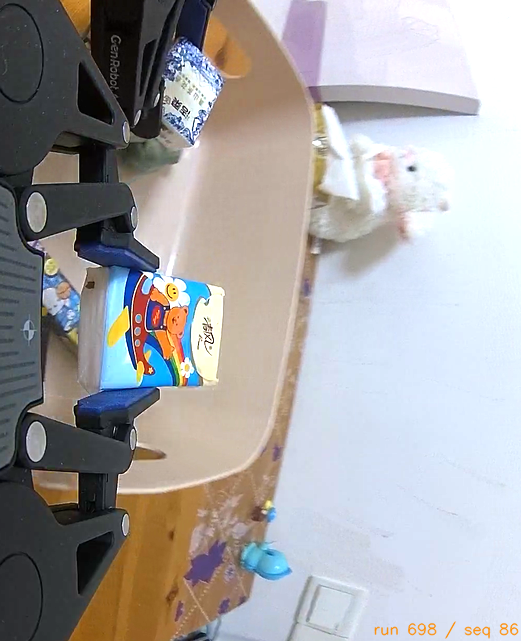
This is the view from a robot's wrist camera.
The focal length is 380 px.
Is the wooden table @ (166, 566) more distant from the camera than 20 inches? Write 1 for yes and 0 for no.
0
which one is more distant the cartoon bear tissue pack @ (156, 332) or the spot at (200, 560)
spot at (200, 560)
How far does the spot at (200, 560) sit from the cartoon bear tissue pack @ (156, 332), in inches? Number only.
15.1
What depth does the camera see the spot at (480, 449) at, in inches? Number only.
17.3
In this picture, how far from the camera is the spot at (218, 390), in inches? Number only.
10.8
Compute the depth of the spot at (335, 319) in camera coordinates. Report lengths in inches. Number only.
23.1
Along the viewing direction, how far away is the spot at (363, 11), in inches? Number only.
25.3
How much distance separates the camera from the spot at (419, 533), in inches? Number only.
17.3
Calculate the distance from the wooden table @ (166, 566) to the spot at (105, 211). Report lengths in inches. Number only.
15.3
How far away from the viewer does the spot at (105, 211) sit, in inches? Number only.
3.2
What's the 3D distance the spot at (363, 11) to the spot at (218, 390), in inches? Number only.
34.0
